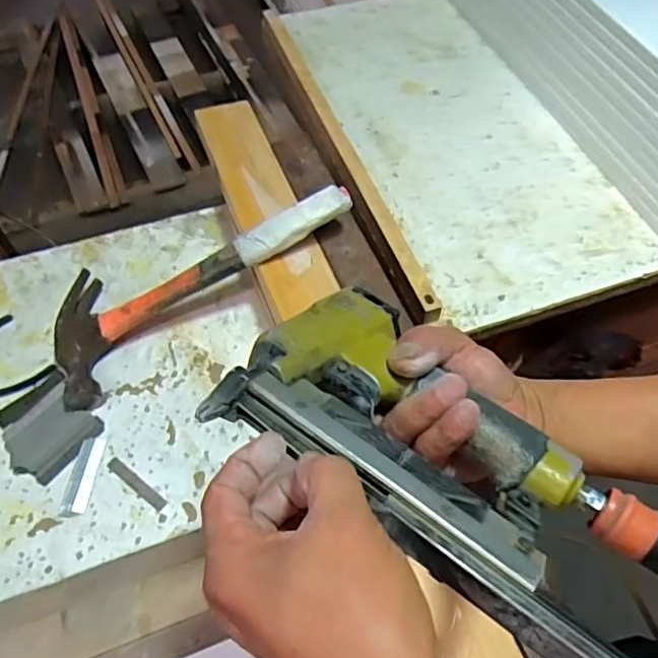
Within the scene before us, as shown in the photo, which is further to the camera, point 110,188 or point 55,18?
point 55,18

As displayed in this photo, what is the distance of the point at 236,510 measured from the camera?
0.236m

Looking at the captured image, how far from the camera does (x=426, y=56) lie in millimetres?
817

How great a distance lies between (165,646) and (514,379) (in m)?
0.285

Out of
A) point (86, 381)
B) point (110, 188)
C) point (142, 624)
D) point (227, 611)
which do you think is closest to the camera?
point (227, 611)

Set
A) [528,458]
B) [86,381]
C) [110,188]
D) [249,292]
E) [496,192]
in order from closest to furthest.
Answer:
[528,458]
[86,381]
[249,292]
[496,192]
[110,188]

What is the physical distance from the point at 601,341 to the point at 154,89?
4.743 feet

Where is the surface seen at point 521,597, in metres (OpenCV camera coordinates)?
(0.075, 0.105, 0.234)

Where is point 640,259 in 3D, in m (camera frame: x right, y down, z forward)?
(0.327, -0.073, 0.633)

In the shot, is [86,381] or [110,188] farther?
[110,188]

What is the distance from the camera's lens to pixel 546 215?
66.8 cm

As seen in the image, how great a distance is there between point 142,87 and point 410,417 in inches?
71.17

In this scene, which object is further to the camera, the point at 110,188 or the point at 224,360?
the point at 110,188

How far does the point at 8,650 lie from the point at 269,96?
1671 millimetres

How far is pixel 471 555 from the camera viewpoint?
0.793 feet

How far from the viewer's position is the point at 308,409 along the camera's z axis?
279mm

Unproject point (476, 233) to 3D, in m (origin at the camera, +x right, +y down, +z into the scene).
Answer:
(0.161, -0.104, 0.657)

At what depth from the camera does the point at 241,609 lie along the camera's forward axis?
0.672 ft

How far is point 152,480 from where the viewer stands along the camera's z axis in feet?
1.617

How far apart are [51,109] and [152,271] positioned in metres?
1.465

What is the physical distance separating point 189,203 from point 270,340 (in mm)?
1467

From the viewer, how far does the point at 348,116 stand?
747 mm

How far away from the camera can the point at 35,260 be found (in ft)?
2.027
